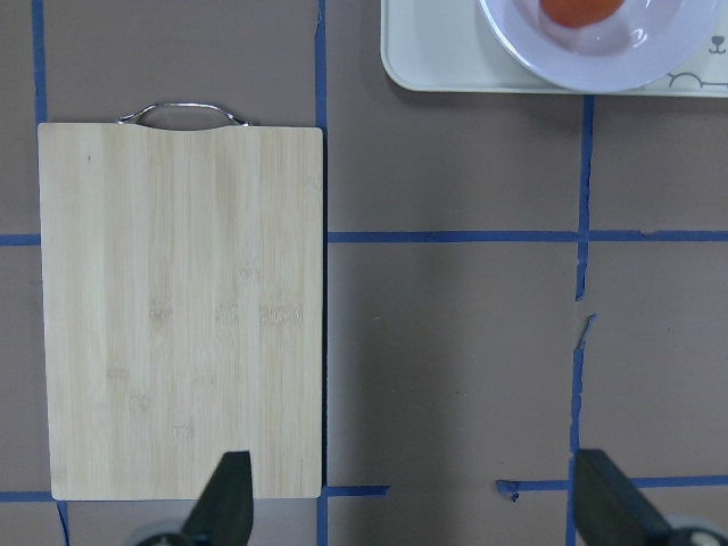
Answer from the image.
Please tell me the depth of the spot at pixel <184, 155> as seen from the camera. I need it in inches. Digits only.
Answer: 17.4
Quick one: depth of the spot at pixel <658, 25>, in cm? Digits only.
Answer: 46.7
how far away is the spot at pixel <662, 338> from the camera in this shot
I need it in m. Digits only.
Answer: 0.491
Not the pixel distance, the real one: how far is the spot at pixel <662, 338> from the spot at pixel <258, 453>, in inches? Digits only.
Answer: 15.2
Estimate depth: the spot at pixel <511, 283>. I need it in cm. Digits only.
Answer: 47.9
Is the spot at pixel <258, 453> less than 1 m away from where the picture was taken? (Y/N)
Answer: Y.
